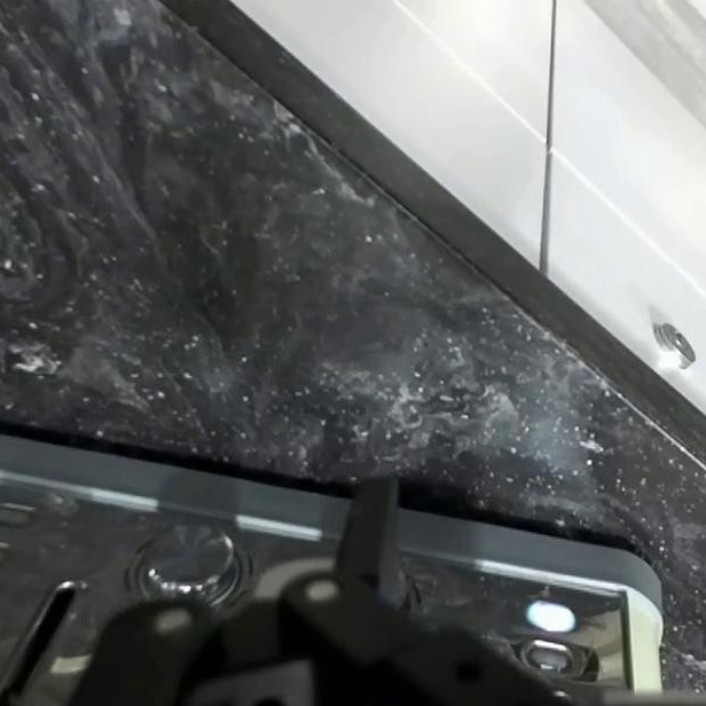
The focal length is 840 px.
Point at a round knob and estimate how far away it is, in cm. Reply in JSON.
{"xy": [188, 557], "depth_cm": 26.0}
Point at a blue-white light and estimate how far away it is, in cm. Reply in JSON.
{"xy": [550, 617], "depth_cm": 29.4}
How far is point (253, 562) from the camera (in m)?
0.276
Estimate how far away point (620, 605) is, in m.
0.306
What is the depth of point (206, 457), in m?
0.309
